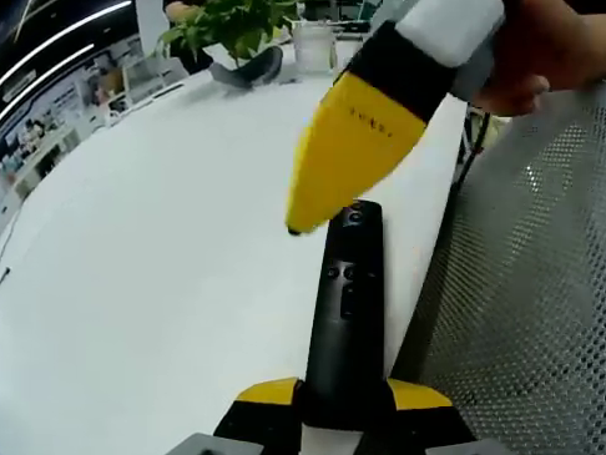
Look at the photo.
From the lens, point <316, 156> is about 6.6 cm away.
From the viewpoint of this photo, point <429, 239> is 17.9 cm away.
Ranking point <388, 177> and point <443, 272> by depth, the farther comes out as point <388, 177>.
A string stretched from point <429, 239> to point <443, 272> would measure 2.8 cm.
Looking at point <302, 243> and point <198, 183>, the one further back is point <198, 183>.
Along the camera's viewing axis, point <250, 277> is 17.9 cm out.
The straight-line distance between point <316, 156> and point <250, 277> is 13.1 cm.
